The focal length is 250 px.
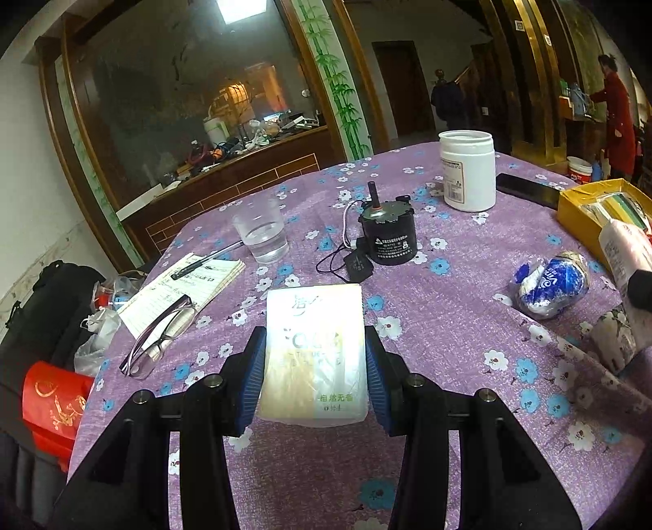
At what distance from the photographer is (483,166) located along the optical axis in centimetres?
25.7

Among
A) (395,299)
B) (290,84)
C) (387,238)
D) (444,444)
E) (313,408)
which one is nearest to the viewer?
(444,444)

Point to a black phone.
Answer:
(530, 189)

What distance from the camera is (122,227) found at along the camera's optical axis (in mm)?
1186

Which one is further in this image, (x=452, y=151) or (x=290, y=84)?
(x=290, y=84)

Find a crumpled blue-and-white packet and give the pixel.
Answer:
(550, 285)

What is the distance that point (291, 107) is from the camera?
3.607 feet

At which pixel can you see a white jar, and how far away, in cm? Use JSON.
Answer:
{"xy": [468, 171], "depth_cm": 26.9}

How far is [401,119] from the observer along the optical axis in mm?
4033

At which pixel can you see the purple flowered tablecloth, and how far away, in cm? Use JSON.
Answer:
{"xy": [448, 326], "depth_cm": 18.1}

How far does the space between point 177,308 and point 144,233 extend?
46.91 inches

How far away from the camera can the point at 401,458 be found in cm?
11.5

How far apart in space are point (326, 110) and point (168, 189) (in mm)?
881

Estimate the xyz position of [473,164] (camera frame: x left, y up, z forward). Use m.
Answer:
(-0.210, 0.134, 0.259)

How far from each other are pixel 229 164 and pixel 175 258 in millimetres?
750

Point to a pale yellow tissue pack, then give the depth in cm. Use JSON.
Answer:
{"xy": [313, 350], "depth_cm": 10.6}

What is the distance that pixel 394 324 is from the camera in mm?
202

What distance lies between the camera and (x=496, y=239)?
0.238 metres

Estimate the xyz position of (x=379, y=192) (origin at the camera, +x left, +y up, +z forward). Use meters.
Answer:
(-0.122, 0.137, 0.435)

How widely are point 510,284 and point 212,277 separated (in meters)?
0.383

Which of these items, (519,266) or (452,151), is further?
(452,151)

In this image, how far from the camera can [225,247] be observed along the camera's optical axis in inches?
16.56

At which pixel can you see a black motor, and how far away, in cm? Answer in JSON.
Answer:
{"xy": [389, 236], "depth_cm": 24.9}
